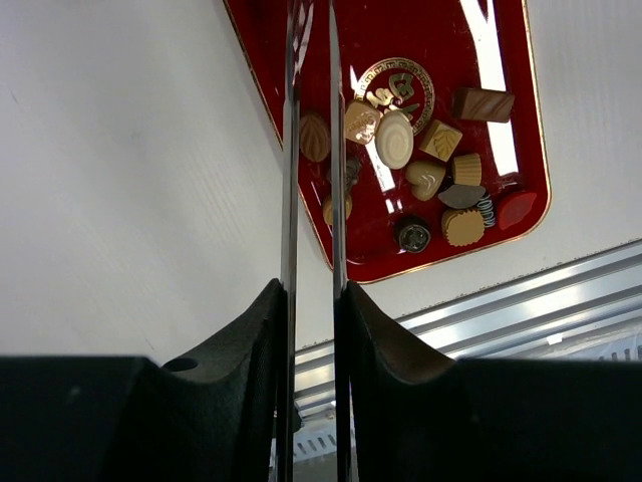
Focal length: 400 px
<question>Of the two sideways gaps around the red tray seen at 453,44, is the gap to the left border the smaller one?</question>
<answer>no</answer>
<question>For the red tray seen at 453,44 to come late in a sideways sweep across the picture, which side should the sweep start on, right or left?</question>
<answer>left</answer>
